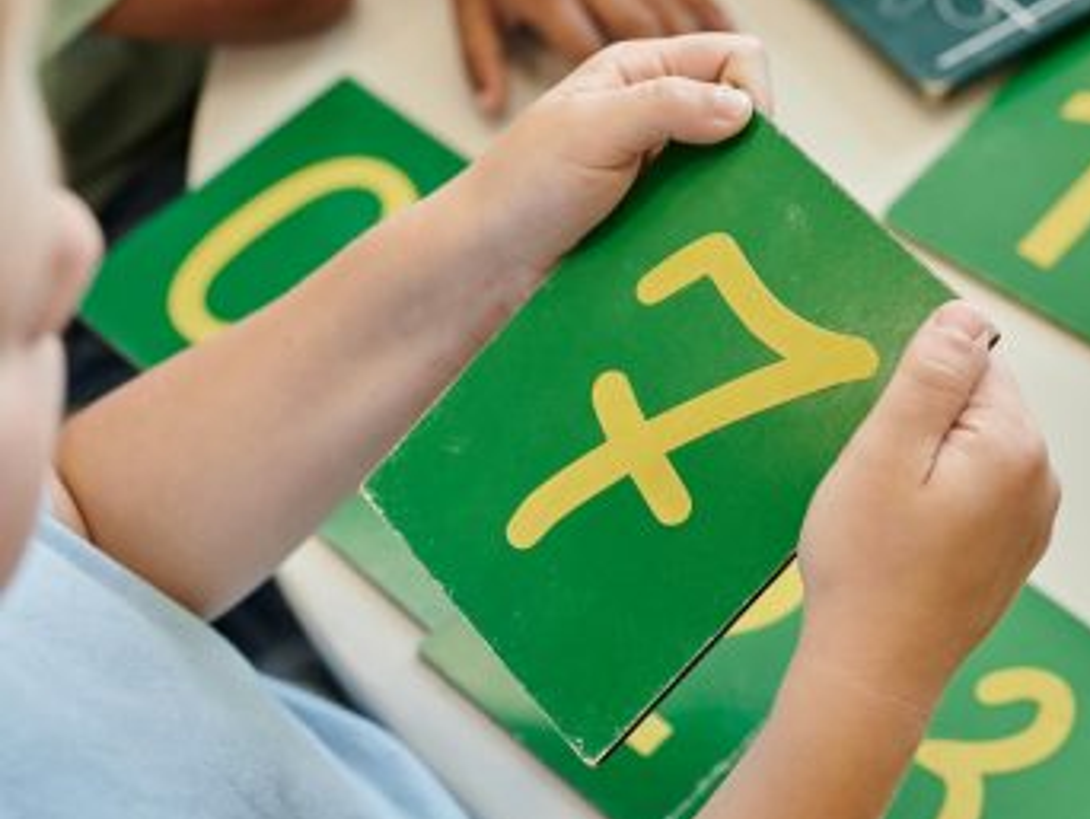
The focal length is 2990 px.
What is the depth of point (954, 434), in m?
0.721
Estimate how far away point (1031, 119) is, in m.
0.938
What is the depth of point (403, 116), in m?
0.961
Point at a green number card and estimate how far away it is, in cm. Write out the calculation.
Position in the image: (658, 428)
Edges: (498, 651), (830, 186)
Size in pixels = √((830 − 498)² + (651 − 186)²) = 571 px
True size ≈ 14.0 cm
Distance = focal length × true size ÷ size in pixels = 2990 × 14.0 ÷ 571 = 73.3 cm
